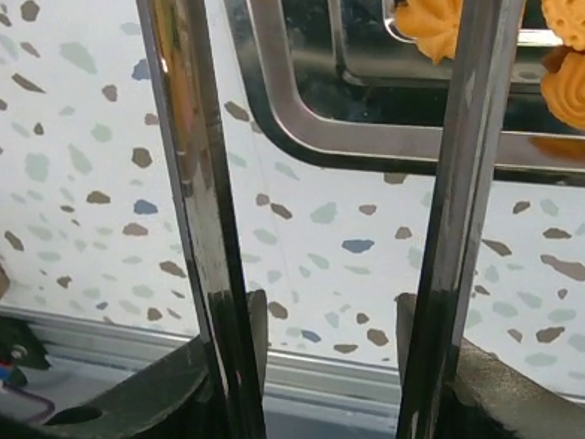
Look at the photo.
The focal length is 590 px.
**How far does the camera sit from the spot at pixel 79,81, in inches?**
12.4 inches.

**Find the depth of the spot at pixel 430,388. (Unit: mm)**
86 millimetres.

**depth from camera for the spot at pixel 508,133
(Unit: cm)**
25.6 centimetres.

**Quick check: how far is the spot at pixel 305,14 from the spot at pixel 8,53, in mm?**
166 millimetres.

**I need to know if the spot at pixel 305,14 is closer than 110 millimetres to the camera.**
No.

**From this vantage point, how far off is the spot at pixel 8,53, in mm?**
315 millimetres.

